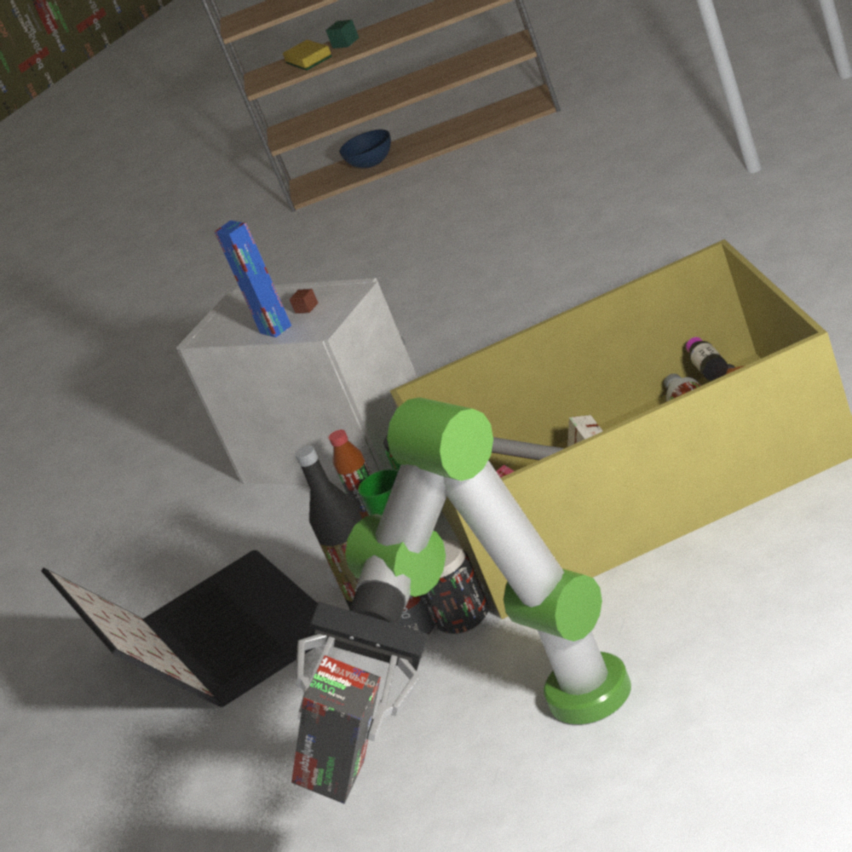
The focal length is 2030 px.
How far away from the viewer does point 483,593 sit?
=> 3.04 m
How far back from the lens is the block near 303,301?
=> 3.42 m
Using depth, how far is point 198,326 from the block near 303,301?
=> 0.23 m
So how far away from us is point 609,313 in this picture?
=> 3.30 m
